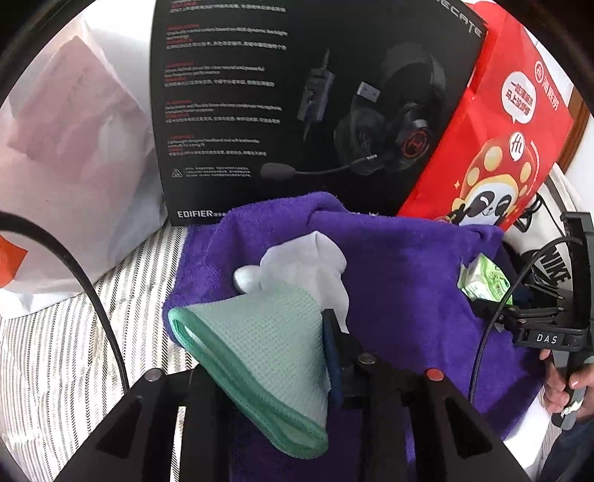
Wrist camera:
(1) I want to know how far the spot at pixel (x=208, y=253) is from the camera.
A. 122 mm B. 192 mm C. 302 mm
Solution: A. 122 mm
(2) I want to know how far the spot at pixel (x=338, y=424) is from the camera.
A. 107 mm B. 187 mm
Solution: A. 107 mm
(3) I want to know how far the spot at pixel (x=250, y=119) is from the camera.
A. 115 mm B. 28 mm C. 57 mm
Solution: A. 115 mm
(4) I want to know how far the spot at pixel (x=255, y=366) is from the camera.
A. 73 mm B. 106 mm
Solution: A. 73 mm
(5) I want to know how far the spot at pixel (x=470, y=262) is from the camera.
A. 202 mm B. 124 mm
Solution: A. 202 mm
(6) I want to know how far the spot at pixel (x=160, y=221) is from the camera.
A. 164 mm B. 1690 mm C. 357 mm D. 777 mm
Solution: A. 164 mm
